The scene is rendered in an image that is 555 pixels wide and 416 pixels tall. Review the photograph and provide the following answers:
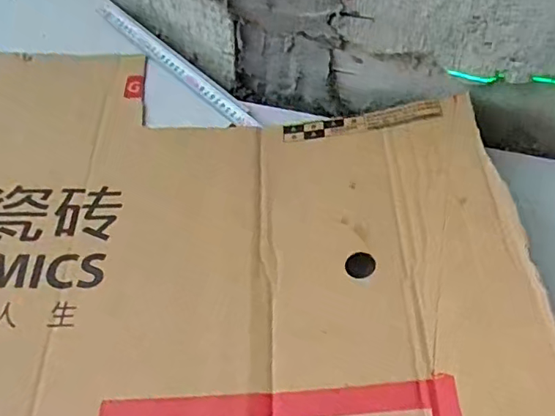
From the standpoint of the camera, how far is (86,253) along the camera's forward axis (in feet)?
1.84

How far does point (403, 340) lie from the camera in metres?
0.46

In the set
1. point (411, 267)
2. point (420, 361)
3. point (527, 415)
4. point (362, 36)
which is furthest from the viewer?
point (362, 36)

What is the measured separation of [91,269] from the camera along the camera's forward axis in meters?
0.55

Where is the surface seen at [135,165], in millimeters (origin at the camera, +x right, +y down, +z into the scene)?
(-168, -50, 631)

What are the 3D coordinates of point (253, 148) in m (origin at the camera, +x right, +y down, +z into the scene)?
(-0.028, -0.071, 0.636)

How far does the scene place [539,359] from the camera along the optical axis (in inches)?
15.98

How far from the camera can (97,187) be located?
0.61 meters

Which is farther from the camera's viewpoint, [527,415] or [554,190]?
[554,190]

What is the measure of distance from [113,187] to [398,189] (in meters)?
0.32

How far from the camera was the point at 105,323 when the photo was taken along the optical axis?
519mm

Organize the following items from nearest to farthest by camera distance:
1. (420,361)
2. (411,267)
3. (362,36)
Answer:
(420,361)
(411,267)
(362,36)

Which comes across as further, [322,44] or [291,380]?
[322,44]

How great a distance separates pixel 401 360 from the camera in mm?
452

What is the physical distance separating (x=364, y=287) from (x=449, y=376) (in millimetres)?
110

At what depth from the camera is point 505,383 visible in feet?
1.35

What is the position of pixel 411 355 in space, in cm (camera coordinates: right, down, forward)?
(11.3, 12.5, 45.2)

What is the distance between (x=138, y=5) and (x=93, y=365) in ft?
1.69

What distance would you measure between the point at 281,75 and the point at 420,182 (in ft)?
0.79

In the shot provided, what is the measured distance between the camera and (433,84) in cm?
62.2

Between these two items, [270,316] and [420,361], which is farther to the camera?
[270,316]

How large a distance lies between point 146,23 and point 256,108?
0.763ft

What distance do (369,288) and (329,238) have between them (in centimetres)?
7.0
